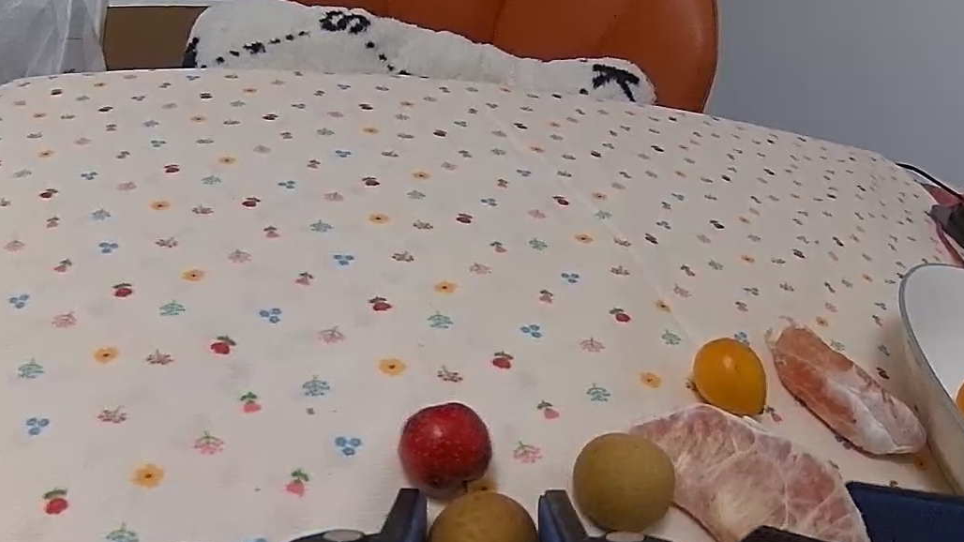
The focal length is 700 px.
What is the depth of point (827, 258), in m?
0.349
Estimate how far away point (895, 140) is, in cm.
105.0
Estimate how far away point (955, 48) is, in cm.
89.4
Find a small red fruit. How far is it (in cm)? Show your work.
Position in the image: (444, 441)
Opposite edges: (400, 462), (487, 433)
Size in pixels = √((487 − 400)² + (462 − 433)²) = 92 px
Real size ≈ 2.3 cm
Distance = focal length × real size / size in pixels = 700 × 2.3 / 92 = 17.5 cm
